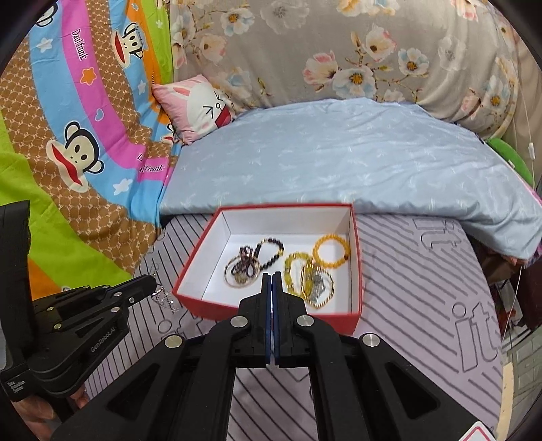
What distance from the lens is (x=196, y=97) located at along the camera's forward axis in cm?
79.3

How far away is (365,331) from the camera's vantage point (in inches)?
8.68

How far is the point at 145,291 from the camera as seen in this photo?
6.39 inches

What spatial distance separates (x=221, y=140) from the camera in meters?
0.757

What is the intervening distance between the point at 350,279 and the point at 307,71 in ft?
3.235

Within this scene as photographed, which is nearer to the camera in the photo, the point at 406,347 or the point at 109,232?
the point at 406,347

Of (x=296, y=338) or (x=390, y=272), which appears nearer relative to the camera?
(x=296, y=338)

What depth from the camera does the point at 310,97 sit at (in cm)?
92.4

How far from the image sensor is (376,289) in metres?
0.259

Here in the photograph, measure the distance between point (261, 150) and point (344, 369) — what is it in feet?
2.045

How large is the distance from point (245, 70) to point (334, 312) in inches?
43.49

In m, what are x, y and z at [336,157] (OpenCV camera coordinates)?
(0.163, -0.177, 0.492)

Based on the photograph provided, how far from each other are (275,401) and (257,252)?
234 mm

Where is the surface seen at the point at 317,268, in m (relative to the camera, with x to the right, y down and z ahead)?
(0.066, 0.059, 0.301)

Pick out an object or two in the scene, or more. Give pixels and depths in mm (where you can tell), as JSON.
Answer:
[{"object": "floral cover", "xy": [339, 51]}, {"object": "pink rabbit-face pillow", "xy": [200, 105], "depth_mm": 810}]

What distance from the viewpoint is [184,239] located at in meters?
0.422

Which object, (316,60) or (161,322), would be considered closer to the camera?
(161,322)

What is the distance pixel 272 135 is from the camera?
694mm
